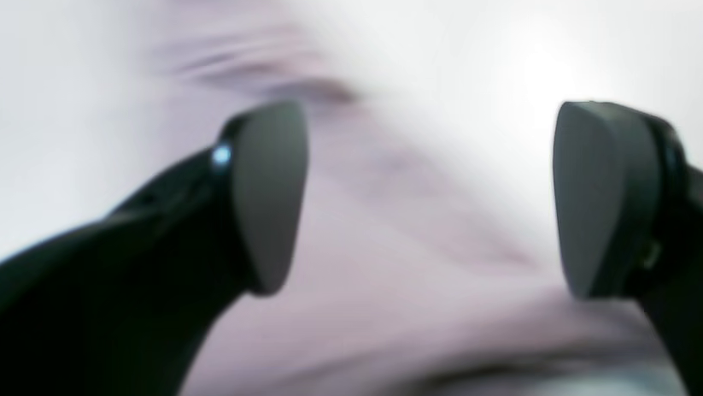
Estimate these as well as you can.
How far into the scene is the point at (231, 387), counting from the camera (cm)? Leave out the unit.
23.1

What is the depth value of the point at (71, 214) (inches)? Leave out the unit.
10.4

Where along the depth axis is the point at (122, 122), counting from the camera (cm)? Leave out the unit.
28.6

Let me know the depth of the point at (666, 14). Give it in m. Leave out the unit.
0.323

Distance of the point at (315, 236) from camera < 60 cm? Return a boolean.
true

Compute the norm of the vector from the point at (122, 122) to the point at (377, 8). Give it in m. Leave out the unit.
0.176

